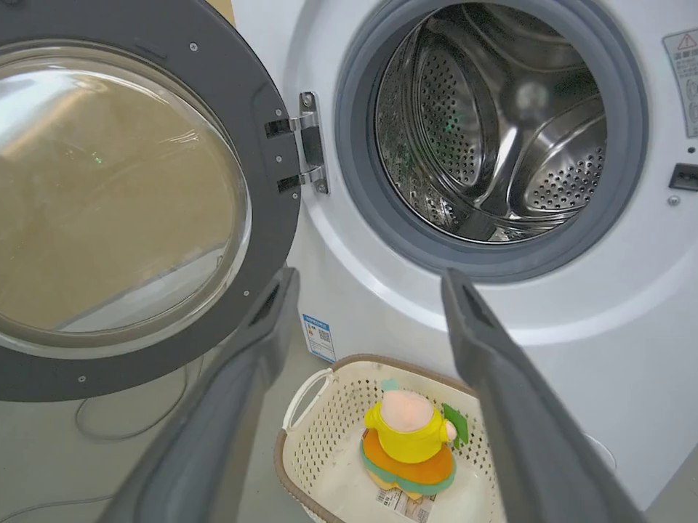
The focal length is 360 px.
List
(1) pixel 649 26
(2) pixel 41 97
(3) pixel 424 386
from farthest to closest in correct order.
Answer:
1. (3) pixel 424 386
2. (2) pixel 41 97
3. (1) pixel 649 26

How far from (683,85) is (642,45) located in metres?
0.04

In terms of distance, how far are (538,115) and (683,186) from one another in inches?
16.87

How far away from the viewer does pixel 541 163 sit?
678mm

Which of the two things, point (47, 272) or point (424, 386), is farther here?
point (424, 386)

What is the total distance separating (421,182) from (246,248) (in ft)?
1.60

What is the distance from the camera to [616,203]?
31.4 cm

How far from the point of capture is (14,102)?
0.958 ft

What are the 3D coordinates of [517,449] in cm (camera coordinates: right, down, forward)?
(3.1, 3.4, 6.3)

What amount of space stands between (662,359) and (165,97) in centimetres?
56.2

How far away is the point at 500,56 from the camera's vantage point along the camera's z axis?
0.63 meters

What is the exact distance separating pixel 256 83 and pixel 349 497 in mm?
592

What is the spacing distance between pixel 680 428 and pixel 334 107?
549mm

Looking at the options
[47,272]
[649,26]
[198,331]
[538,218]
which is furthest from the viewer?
[538,218]

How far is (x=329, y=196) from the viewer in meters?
0.54

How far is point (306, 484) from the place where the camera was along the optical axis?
0.53 m

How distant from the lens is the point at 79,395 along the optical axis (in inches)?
16.45

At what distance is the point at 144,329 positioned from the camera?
40.2cm

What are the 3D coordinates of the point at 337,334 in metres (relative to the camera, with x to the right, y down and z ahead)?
(-0.021, 0.138, 0.677)

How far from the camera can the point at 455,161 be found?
0.78 metres

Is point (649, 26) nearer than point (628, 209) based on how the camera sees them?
Yes

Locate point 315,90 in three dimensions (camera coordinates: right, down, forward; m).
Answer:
(-0.042, -0.222, 0.460)

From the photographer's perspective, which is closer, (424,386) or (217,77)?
(217,77)
